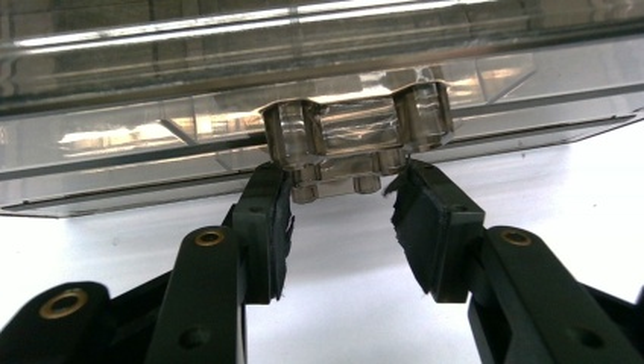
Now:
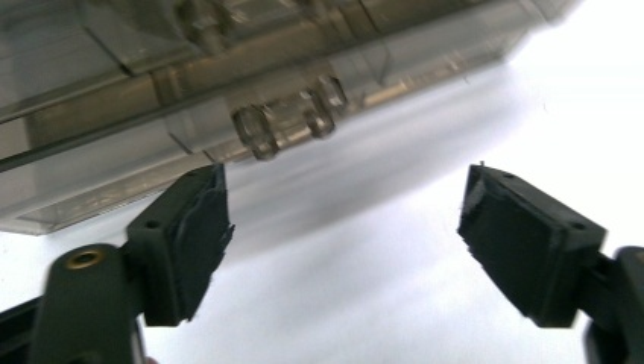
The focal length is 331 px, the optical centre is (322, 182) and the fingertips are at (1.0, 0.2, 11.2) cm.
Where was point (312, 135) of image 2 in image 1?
[353, 188]
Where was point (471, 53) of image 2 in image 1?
[539, 140]
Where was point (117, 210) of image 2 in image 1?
[139, 209]
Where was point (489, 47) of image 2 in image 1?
[564, 137]
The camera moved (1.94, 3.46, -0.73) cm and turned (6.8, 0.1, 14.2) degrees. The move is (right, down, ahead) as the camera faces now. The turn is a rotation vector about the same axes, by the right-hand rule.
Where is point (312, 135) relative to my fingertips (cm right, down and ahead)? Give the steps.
Same point in image 1: (353, 188)
Lens distortion: small
Corrected for the turn = (353, 188) rotated by (-6.8, -0.1, -14.2) degrees = (358, 219)
Shift in y = 219 - 135 = 84 px
Pixels from centre = 219 - 182 = 37 px
Depth = (focal length * move down - pixels from centre * move ahead) / shift = (331 * 3.46 - 37 * (-0.73)) / 84 = (1145.26 - (-27.01)) / 84 = 1172.27 / 84 = 14.0 cm
Right of the camera = (x - centre x) * depth / focal length = (312 - 322) * 14.0 / 331 = -0.4 cm
Down from the camera = (y - centre y) * depth / focal length = (135 - 182) * 14.0 / 331 = -2.0 cm
Offset = (right, down, depth) - fingertips = (-0.4, -2.0, 14.0) - (1.0, 0.2, 11.2) = (-1.4, -2.2, 2.8) cm
Is that point where the fingertips would close? no
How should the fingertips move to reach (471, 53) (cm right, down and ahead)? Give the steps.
Same point in image 1: (539, 140)
Lens distortion: small
Corrected for the turn = (539, 140) rotated by (-6.8, -0.1, -14.2) degrees = (523, 128)
Shift in y = 128 - 53 = 75 px
Pixels from centre = 128 - 182 = -54 px
Depth = (focal length * move down - pixels from centre * move ahead) / shift = (331 * 3.46 - (-54) * (-0.73)) / 75 = (1145.26 - 39.42) / 75 = 1105.84 / 75 = 14.7 cm
Right of the camera = (x - centre x) * depth / focal length = (471 - 322) * 14.7 / 331 = 6.6 cm
Down from the camera = (y - centre y) * depth / focal length = (53 - 182) * 14.7 / 331 = -5.7 cm
Offset = (right, down, depth) - fingertips = (6.6, -5.7, 14.7) - (1.0, 0.2, 11.2) = (5.6, -5.9, 3.5) cm
Is that point where the fingertips would close? no
